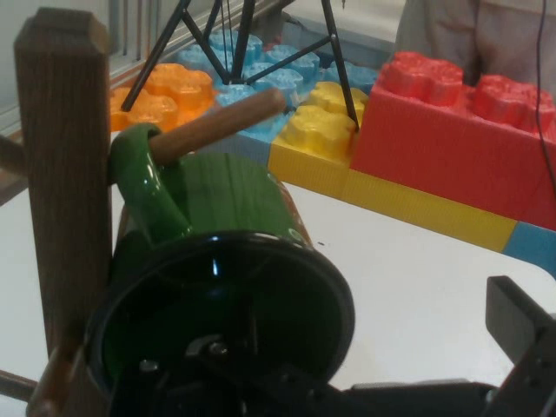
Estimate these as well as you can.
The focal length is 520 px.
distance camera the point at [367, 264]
about 58.0 cm
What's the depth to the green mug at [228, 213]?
about 18.3 cm
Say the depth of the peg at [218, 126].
about 17.2 cm
